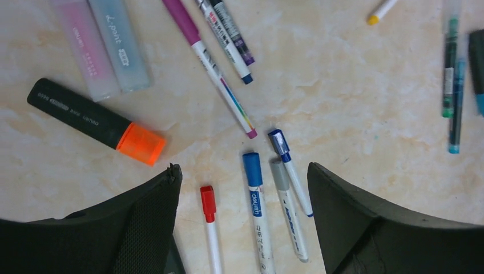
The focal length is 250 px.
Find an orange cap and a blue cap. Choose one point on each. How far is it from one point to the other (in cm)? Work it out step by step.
Orange cap: at (140, 145), depth ≈ 20.6 cm
Blue cap: at (251, 159), depth ≈ 23.6 cm
Offset across the image ≈ 9.5 cm
Depth offset = 23.6 − 20.6 = 3.0 cm
Distance = √(offset across the image² + depth offset²) = √(9.5² + 3.0²) = 10.0 cm
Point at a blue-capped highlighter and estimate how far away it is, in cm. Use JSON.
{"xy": [276, 136], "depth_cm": 23.9}
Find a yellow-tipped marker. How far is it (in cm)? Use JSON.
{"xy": [377, 15], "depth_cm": 24.9}
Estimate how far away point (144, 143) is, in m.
0.207
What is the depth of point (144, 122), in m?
0.220
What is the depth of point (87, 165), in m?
0.214
